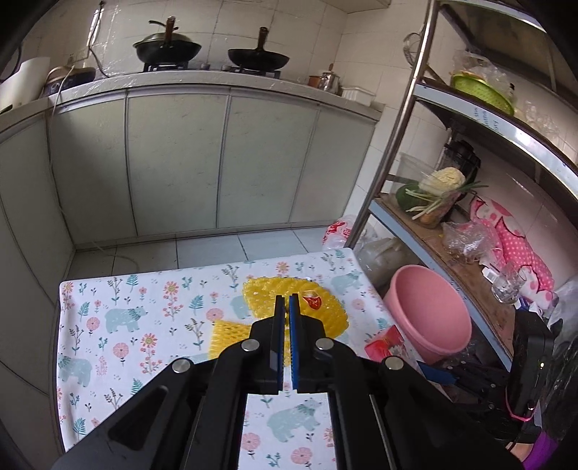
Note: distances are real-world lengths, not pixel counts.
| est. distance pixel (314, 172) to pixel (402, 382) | 43.8 in |
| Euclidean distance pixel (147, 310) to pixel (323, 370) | 10.6 in |
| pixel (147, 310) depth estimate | 9.7 in |
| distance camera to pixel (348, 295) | 14.0 in |
